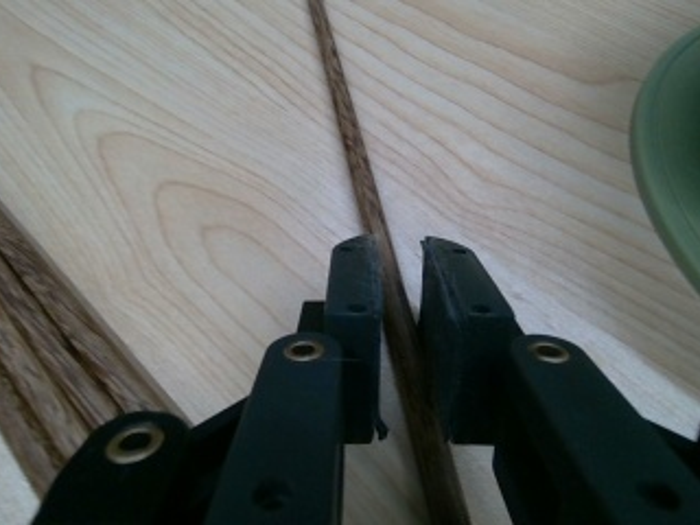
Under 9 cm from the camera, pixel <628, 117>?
No
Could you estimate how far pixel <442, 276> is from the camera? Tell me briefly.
8.5 cm.
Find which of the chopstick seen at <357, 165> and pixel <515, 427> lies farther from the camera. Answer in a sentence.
The chopstick seen at <357, 165> is more distant.
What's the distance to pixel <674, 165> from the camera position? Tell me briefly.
Estimated at 12.8 cm.
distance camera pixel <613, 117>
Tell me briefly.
Approximately 14.3 cm.
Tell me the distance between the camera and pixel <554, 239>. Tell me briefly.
Roughly 12.2 cm.
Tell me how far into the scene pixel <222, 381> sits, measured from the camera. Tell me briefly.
Estimated at 10.7 cm.
